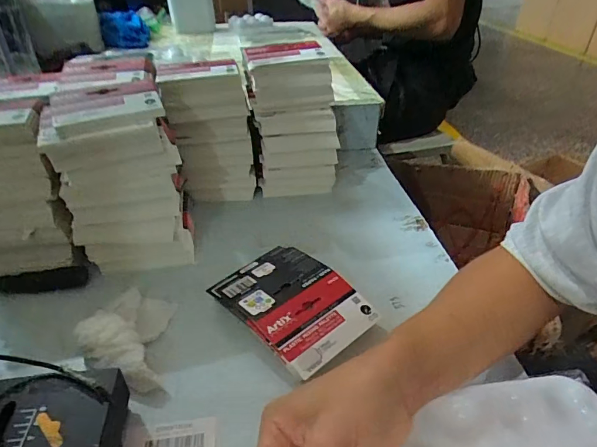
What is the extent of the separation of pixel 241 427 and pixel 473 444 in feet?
0.55

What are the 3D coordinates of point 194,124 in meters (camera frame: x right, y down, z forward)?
(-0.130, -0.124, 0.513)

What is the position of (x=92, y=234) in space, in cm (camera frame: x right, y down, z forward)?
(-21.3, 1.2, 42.4)

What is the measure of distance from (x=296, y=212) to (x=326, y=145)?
0.328 ft

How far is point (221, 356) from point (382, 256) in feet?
0.73

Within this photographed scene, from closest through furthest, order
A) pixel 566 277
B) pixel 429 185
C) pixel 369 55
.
pixel 566 277
pixel 429 185
pixel 369 55

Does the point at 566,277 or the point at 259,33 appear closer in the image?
the point at 566,277

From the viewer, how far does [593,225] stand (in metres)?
0.27

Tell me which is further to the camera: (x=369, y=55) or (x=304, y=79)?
(x=369, y=55)

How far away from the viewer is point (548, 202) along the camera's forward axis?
32.8cm

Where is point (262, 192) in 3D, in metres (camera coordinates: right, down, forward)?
(-0.052, -0.045, 0.594)

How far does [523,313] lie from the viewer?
31.0 centimetres

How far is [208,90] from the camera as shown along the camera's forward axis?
1.648 feet

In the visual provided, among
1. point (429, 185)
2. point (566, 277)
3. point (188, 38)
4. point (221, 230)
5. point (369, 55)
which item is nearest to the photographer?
point (566, 277)

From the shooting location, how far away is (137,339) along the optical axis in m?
0.37

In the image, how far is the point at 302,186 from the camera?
58.8cm

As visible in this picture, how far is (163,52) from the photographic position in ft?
2.60

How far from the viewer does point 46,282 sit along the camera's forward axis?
433 mm

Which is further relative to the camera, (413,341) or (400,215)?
(400,215)

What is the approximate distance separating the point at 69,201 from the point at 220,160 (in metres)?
0.20

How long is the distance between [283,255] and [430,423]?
222mm

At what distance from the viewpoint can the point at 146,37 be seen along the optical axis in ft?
3.36

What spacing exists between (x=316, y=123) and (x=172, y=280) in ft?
0.89
